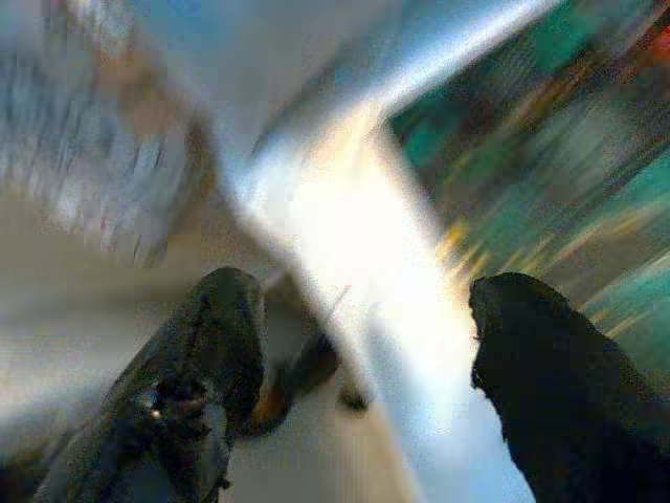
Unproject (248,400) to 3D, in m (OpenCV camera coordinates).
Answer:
(-0.016, 0.028, 0.080)

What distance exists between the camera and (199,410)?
0.212ft

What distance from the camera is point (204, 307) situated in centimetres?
7.6

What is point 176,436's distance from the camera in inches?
2.42

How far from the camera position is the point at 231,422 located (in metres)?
0.07

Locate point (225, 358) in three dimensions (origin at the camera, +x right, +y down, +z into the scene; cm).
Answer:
(-1.9, 1.9, 7.3)

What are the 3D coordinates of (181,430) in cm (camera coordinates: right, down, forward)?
(-2.2, 2.6, 6.2)

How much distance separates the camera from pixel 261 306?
0.09 meters

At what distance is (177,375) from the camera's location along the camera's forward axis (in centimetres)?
6.4

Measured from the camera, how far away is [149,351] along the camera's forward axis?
0.214 ft

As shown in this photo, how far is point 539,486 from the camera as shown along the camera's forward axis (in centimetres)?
7.1

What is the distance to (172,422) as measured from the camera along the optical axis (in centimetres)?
6.1
